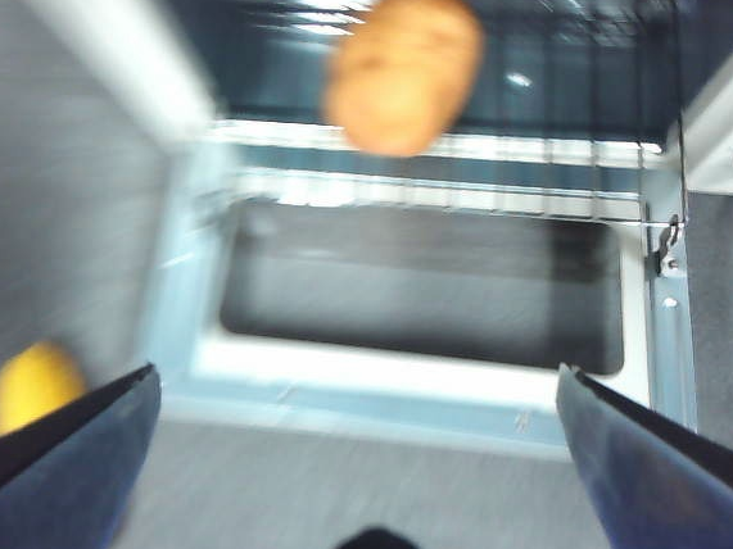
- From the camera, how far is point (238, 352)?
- 35.5 cm.
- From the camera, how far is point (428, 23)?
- 24.1 cm.
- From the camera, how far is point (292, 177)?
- 34.2 cm.
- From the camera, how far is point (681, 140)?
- 28.6 cm.
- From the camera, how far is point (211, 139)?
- 33.5 cm.
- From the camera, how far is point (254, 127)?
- 31.9 cm.
